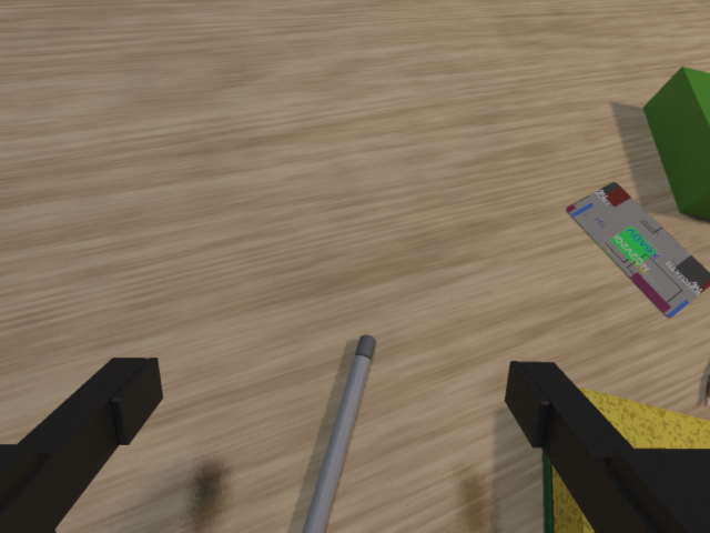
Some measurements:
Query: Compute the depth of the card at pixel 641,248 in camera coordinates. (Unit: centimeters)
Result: About 25.3 centimeters.
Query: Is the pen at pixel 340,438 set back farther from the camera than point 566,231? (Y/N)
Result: N.
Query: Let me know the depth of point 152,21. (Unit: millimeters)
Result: About 282 millimeters.
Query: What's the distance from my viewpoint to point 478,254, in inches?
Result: About 9.1 inches.
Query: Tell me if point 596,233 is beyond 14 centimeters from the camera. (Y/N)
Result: Y.
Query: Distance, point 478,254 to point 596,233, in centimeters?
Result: About 8.4 centimeters.
